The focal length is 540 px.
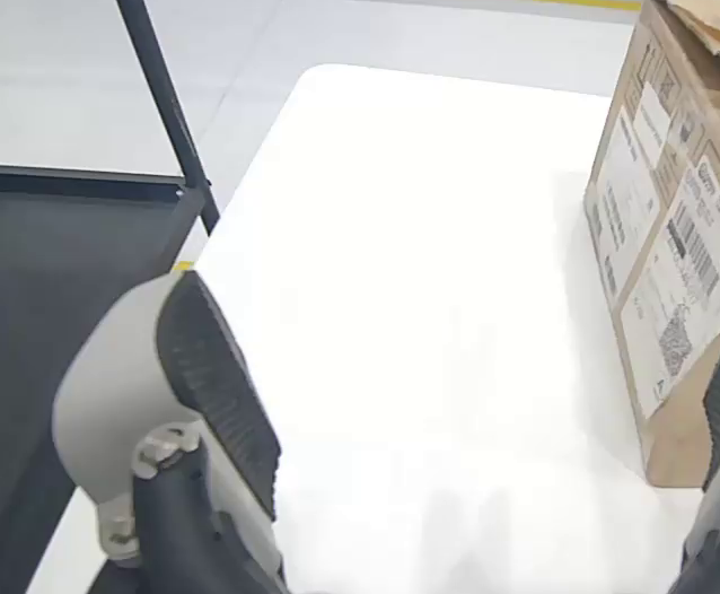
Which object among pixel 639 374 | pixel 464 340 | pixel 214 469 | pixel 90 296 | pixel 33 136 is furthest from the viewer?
pixel 33 136

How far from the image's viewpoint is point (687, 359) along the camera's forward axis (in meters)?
0.223

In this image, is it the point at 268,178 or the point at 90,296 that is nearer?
the point at 268,178

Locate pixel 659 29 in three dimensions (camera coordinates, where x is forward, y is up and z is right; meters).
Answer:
(0.262, 0.146, 0.160)

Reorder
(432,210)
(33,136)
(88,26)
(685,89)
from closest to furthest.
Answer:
(685,89) < (432,210) < (33,136) < (88,26)

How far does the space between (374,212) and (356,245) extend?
3.6 cm

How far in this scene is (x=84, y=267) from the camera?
0.681 meters

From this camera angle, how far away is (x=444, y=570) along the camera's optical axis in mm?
252

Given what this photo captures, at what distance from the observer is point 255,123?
5.121ft

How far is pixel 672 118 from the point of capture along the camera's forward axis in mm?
245

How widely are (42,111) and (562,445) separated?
5.644 feet

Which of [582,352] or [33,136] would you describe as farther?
[33,136]

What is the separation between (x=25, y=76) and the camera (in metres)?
1.709

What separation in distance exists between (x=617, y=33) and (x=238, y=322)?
209.9cm

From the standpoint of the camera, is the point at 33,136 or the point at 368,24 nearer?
the point at 33,136

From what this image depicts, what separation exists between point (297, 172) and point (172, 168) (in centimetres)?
107.2

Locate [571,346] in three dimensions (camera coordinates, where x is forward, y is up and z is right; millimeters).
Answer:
(323, -31, 132)

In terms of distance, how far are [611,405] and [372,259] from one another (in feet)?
0.605

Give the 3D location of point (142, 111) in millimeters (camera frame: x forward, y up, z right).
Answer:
(1585, 507, -587)

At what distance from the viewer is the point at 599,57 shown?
176.5cm

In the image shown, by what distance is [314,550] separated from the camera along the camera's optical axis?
26.4cm

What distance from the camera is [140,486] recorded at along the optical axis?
3.18 inches

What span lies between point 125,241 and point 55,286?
0.298ft
